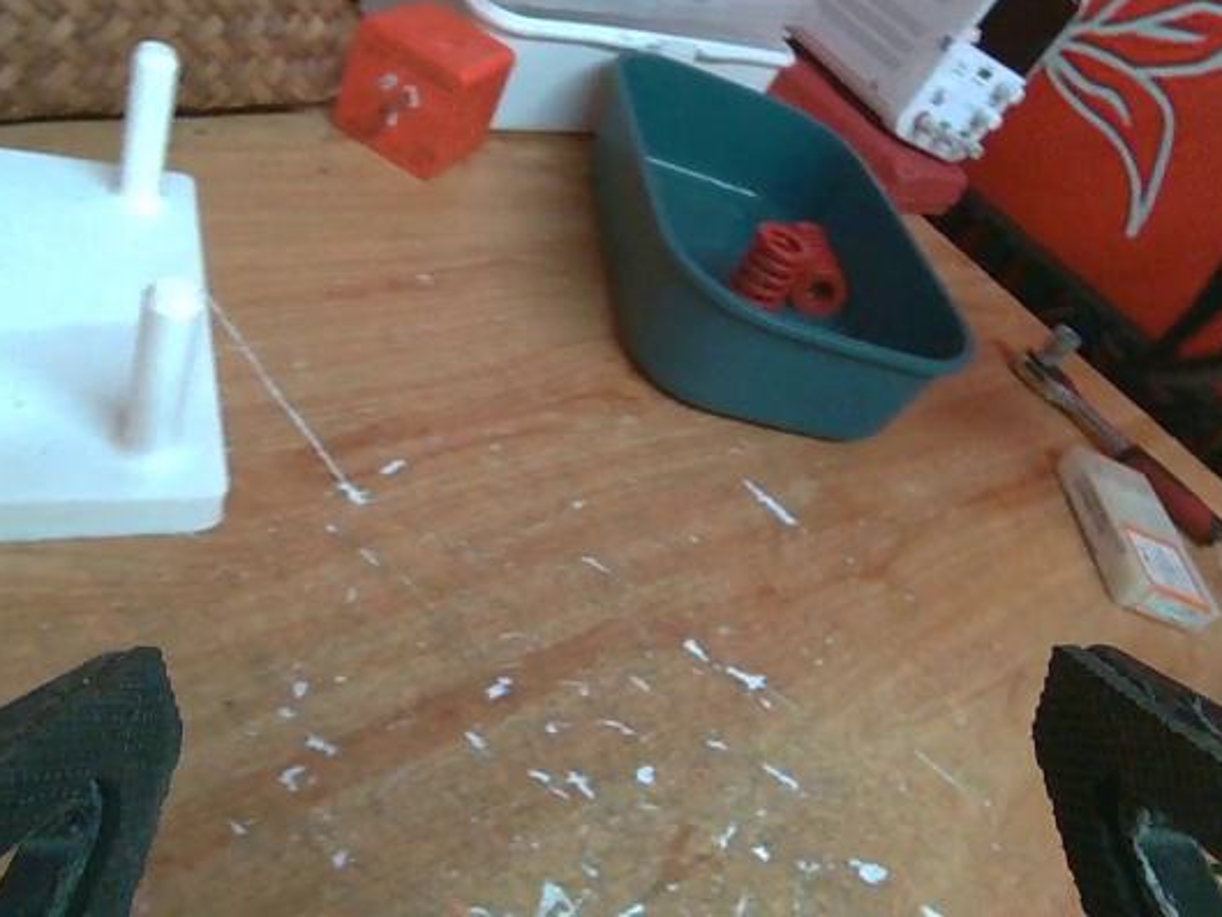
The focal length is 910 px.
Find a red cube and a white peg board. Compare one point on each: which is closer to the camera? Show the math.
Red cube: pixel (421, 86), depth ≈ 42.0 cm
White peg board: pixel (5, 363), depth ≈ 25.5 cm
Depths: 25.5 < 42.0
Closer to the camera: white peg board
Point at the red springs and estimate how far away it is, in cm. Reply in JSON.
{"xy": [786, 266], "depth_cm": 42.9}
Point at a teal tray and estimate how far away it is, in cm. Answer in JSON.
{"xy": [768, 375], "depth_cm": 37.6}
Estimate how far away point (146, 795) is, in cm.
9.0
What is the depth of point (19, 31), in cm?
32.0
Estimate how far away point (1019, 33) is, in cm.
63.1
